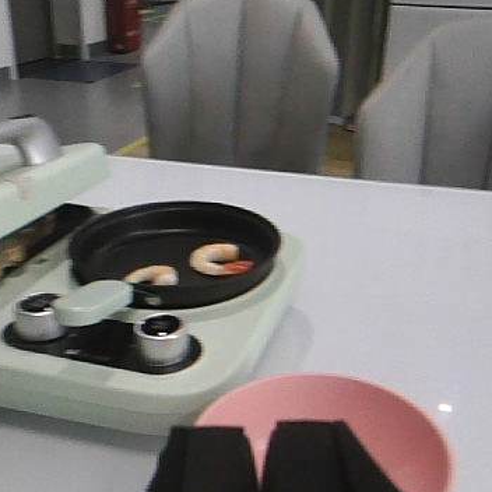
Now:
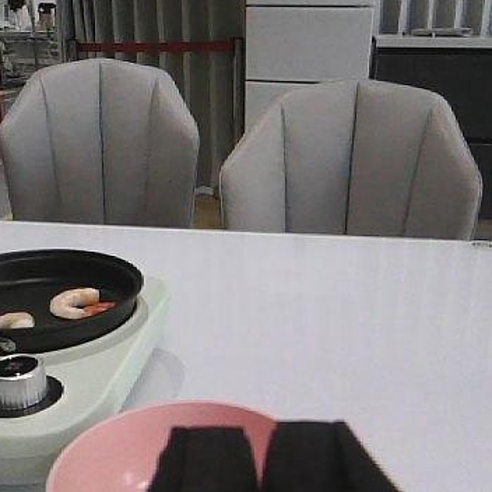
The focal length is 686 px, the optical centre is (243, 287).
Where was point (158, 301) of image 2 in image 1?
[294, 260]
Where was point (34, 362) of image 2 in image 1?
[178, 323]
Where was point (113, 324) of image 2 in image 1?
[251, 284]
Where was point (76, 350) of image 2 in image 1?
[215, 308]
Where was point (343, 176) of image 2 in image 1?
[491, 121]
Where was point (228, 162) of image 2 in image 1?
[367, 101]
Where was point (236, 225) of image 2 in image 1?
[370, 170]
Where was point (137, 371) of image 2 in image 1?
[271, 333]
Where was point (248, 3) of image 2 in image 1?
out of view
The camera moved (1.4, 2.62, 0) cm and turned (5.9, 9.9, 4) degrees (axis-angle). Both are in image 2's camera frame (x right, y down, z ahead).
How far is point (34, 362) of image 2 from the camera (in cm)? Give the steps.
In image 1: (178, 323)
Lens distortion: small
With the camera's turn undone = (178, 323) rotated by (-5.9, -9.9, -4) degrees = (59, 406)
Disparity in y = 406 - 362 = 44 px
Pixels from centre = 406 - 287 = 119 px
Depth = (focal length * move down - pixels from centre * move ahead) / disparity = (686 * 2.62 - 119 * 0) / 44 = (1797.32 - 0) / 44 = 1797.32 / 44 = 40.8 cm
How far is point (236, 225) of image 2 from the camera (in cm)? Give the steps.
In image 1: (370, 170)
Lens distortion: small
With the camera's turn undone = (370, 170) rotated by (-5.9, -9.9, -4) degrees = (243, 239)
Disparity in y = 239 - 225 = 14 px
Pixels from centre = 239 - 287 = -48 px
Depth = (focal length * move down - pixels from centre * move ahead) / disparity = (686 * 2.62 - (-48) * 0) / 14 = (1797.32 - 0) / 14 = 1797.32 / 14 = 128.4 cm
